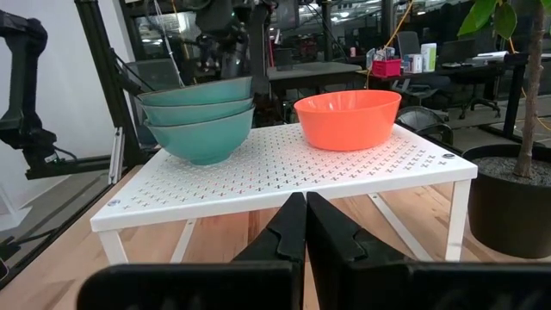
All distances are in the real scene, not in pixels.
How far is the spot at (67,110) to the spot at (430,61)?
358.2 centimetres
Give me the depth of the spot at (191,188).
26.0 centimetres
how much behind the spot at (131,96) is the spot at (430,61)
170.7 centimetres
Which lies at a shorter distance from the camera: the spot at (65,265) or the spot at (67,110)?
the spot at (65,265)
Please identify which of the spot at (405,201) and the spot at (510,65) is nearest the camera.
the spot at (405,201)
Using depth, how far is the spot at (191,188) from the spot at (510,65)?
350.9 centimetres
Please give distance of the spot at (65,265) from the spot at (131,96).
49.1 centimetres
